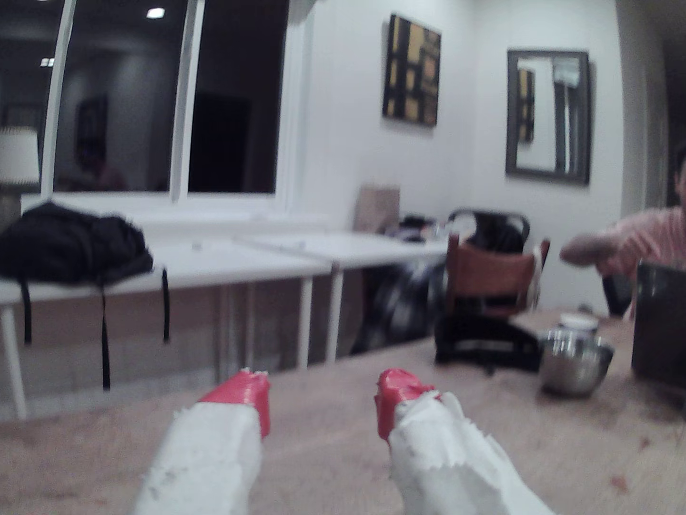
Query: What's farther from the viewpoint: point (97, 458) or point (486, 362)? Return JSON.
Result: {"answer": "point (486, 362)"}
Query: closer one? point (180, 88) / point (340, 79)
Return JSON.
Result: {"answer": "point (180, 88)"}
Query: From this vantage point, how far off is point (299, 140) (centimeters)? Return JSON.
Result: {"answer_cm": 198}
Query: I'd like the distance from the camera to point (502, 406). In centimeters, please. Return JSON.
Result: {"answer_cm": 65}
Query: how far between point (283, 45) and point (486, 362)
In centimeters, please. Return JSON.
Result: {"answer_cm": 150}
